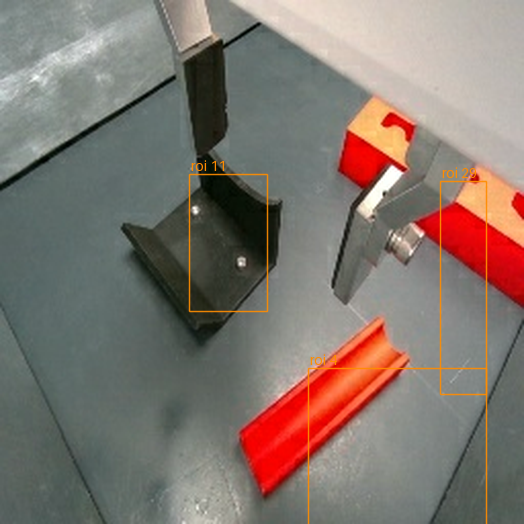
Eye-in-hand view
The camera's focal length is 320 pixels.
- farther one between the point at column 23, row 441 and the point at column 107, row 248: the point at column 107, row 248
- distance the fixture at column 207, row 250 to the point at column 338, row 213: 6.2 inches
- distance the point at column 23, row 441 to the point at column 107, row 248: 6.3 inches
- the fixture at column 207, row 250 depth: 13.5 inches
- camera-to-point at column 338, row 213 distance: 14.8 inches
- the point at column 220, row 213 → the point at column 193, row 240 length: 1.6 inches
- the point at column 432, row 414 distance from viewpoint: 10.9 inches
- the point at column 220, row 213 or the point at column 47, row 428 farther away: the point at column 220, row 213
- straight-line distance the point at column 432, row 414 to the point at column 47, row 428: 12.8 inches
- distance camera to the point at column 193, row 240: 13.7 inches
